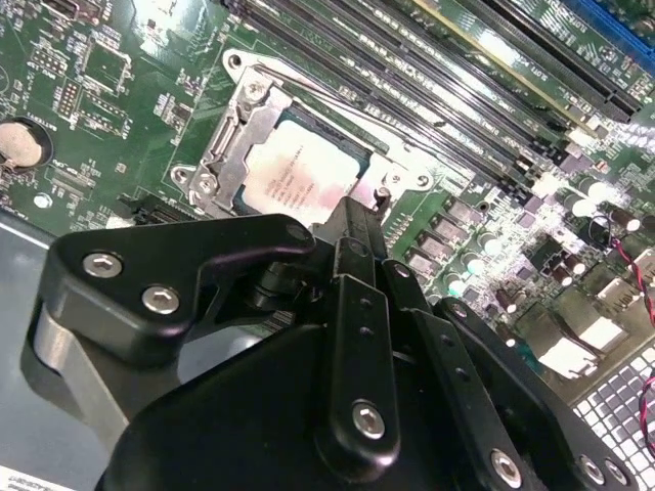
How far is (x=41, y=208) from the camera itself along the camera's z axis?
19.5 centimetres

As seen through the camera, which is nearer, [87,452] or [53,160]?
[53,160]

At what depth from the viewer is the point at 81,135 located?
0.588 feet

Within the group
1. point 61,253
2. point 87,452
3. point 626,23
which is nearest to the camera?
point 61,253

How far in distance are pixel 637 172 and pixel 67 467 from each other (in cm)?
37.2

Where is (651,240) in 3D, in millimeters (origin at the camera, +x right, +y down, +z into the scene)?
(149, -1, 183)

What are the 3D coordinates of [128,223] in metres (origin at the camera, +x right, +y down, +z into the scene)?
(-0.089, -0.009, 0.181)

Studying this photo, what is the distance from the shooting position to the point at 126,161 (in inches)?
7.24

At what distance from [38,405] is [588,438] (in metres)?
0.314

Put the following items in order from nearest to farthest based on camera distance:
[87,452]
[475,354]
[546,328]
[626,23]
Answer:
1. [475,354]
2. [626,23]
3. [546,328]
4. [87,452]

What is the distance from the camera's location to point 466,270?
203 millimetres

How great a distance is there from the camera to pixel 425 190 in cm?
18.6

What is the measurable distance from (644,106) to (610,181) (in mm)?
33

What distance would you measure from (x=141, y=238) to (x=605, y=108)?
181 millimetres

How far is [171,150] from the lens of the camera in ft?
0.595

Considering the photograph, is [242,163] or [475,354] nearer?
[475,354]

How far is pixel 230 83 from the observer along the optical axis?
0.552 ft

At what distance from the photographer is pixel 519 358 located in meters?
0.109

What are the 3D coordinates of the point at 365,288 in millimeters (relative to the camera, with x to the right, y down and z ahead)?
(10, 11, 100)

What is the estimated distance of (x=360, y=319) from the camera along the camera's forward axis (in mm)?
88

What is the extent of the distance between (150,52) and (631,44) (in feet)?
0.618

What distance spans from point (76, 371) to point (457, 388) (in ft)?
0.231

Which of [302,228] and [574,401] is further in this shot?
[574,401]
